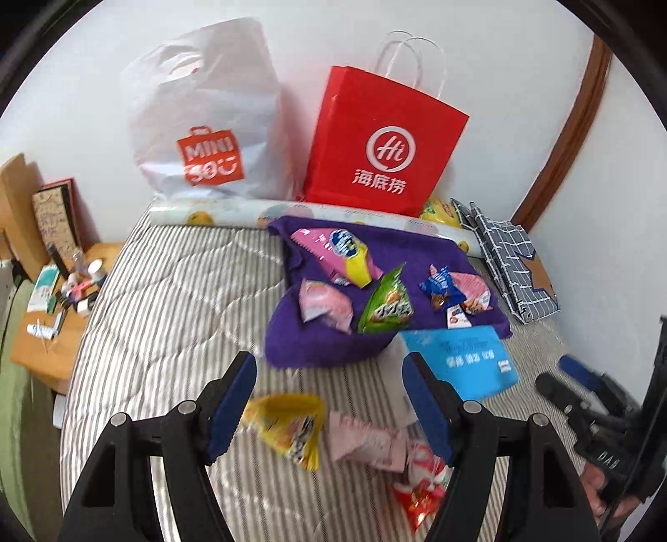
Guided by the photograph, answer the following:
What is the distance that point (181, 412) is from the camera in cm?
6.7

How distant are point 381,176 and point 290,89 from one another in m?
0.230

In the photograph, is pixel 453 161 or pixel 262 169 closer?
pixel 262 169

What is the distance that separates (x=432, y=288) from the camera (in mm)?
353

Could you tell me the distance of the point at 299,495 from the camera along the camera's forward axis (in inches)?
6.31

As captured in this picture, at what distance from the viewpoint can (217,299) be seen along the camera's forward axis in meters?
0.278

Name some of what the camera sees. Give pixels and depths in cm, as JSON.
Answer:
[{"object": "pink wrapper", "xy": [367, 438], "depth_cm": 19.4}, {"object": "patterned roll", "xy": [234, 215], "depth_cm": 34.4}, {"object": "checked cloth bag", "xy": [513, 259], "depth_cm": 50.6}, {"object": "white plastic bag", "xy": [209, 125], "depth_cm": 25.4}, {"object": "red packet", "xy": [421, 488], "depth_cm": 15.5}, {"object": "pink-yellow packet", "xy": [338, 254], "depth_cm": 30.0}]

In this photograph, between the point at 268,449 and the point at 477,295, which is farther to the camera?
the point at 477,295

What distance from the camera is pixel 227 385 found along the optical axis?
0.086m

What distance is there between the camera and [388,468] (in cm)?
18.0

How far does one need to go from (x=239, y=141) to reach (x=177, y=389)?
0.307m

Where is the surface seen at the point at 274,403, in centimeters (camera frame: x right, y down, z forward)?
(-3.9, 8.1, 16.7)

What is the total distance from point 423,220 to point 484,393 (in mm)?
346

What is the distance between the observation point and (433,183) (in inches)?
16.67

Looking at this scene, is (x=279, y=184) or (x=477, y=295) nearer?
(x=477, y=295)

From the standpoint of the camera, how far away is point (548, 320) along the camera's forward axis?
444mm

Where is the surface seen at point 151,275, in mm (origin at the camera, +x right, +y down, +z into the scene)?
(-227, -18, 271)

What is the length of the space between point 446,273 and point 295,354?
0.250m
